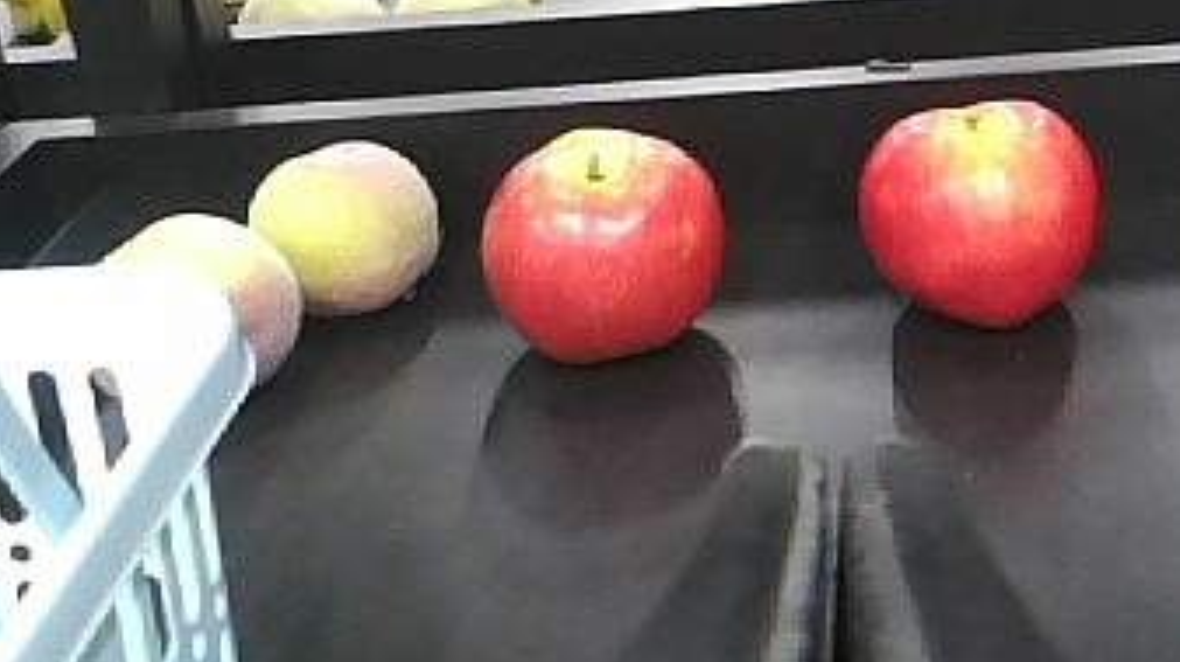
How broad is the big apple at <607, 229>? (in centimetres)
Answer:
About 9.6 cm.
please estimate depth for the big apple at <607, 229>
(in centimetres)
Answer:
About 67.1 cm.
